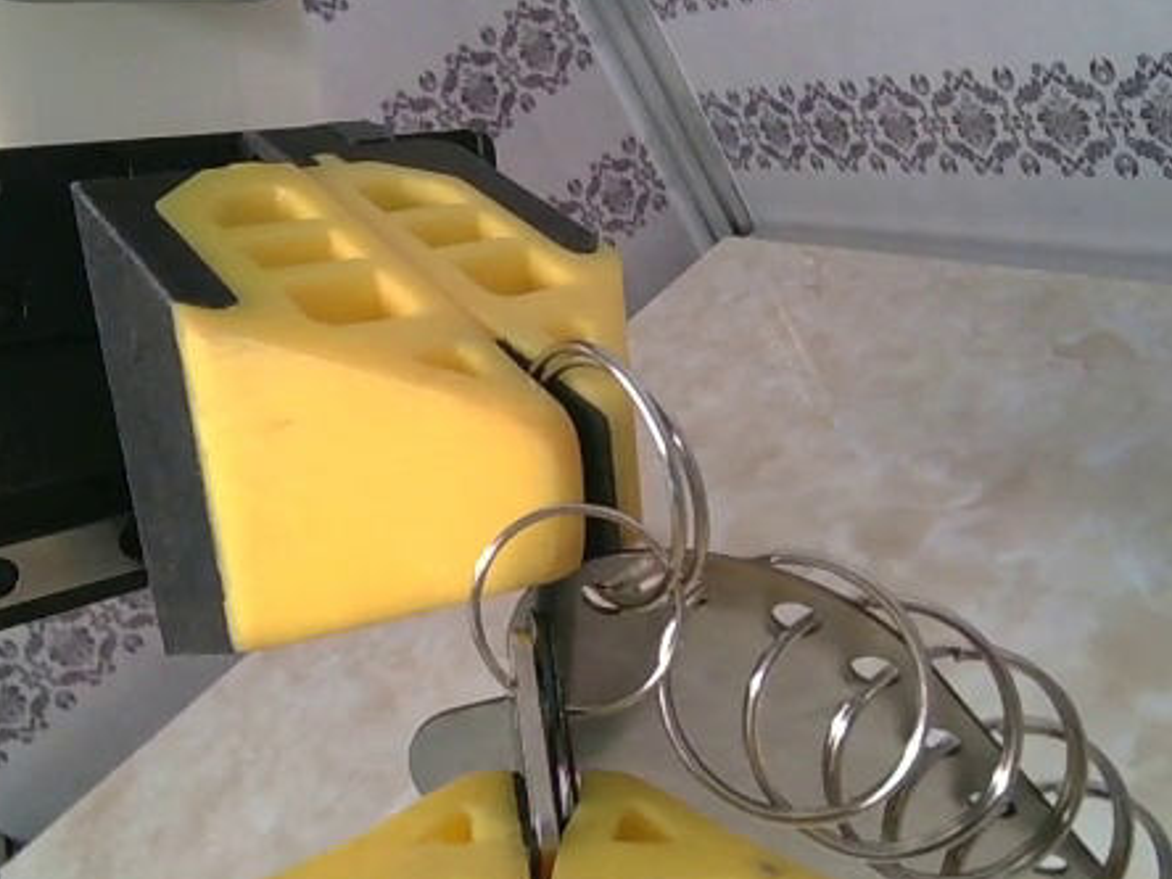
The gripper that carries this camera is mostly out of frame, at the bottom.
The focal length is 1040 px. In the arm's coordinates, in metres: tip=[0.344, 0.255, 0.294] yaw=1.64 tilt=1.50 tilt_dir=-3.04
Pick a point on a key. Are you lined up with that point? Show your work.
Key: at (537, 711)
Where the gripper would land if lowered straight down: (546, 836)
Gap right in the picture ≈ 0.006 m
Gap up in the picture ≈ 0.001 m
Picture right, in the arm's axes = (cos(yaw), sin(yaw)) = (cos(1.64), sin(1.64)) = (-0.069, 0.998)
Picture up, in the arm's axes = (-sin(yaw), cos(yaw)) = (-0.998, -0.069)
Move = gap right × picture right + gap up × picture up = 0.006 × (-0.069, 0.998) + 0.001 × (-0.998, -0.069) = (-0.001, 0.006) m
New position = tip + move = (0.344, 0.255) + (-0.001, 0.006) = (0.343, 0.261) m
Length of the move = √((-0.001)² + 0.006²) = 0.006 m
Lined up (within 0.02 m)? 0.006 < 0.02, so yes
